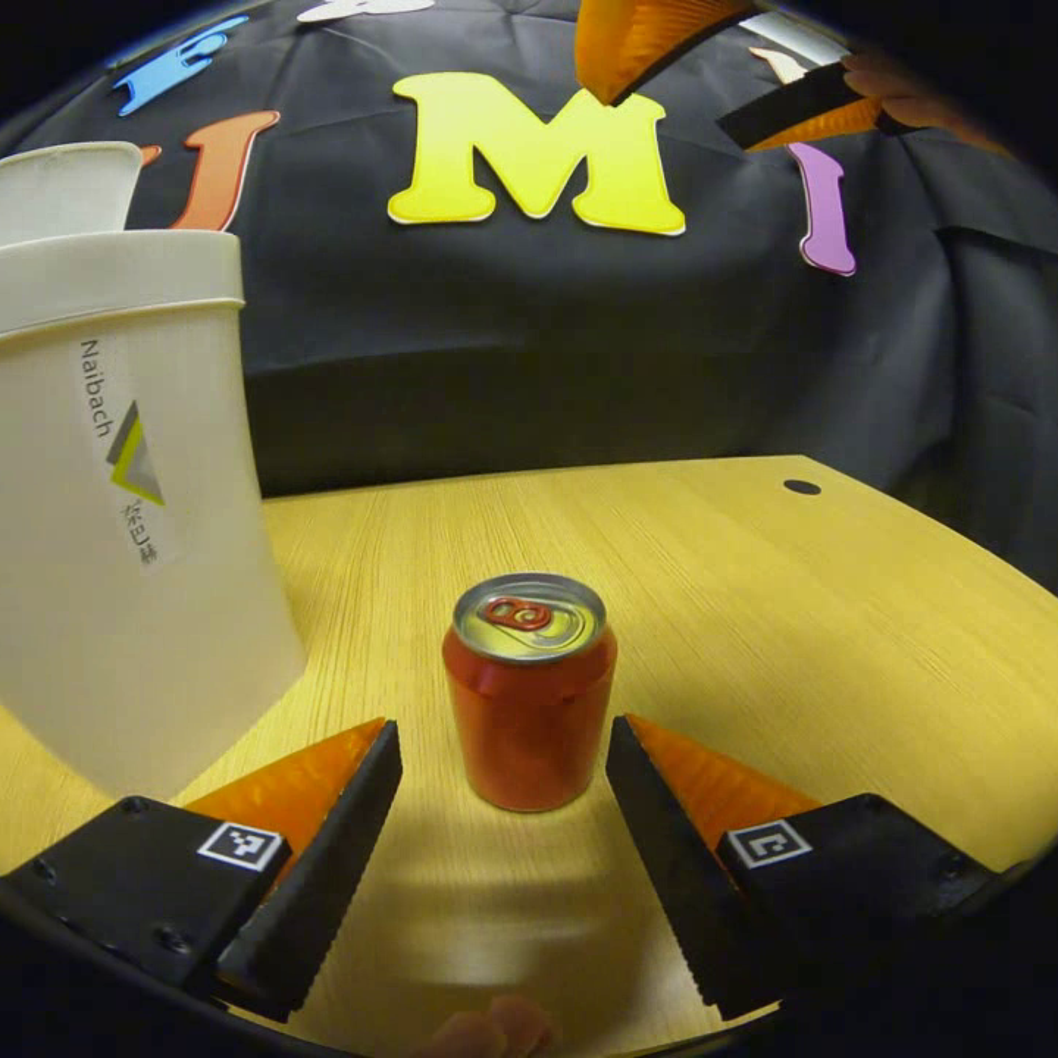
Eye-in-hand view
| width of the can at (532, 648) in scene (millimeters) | 52 |
